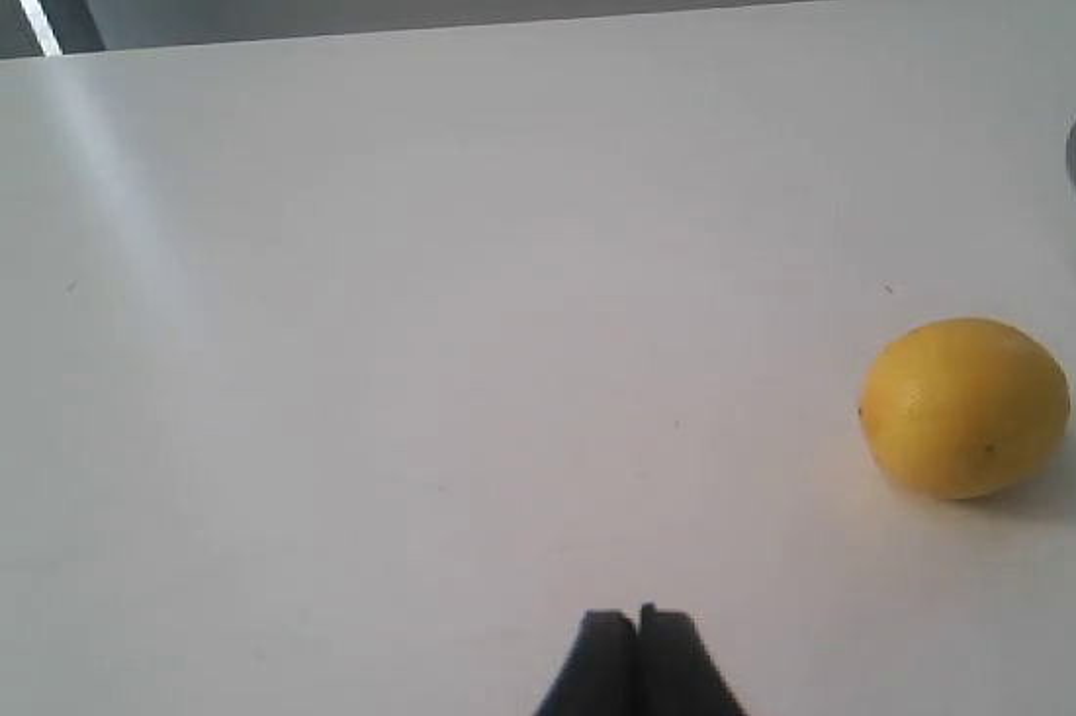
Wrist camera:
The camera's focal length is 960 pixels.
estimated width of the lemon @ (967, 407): 0.060 m.
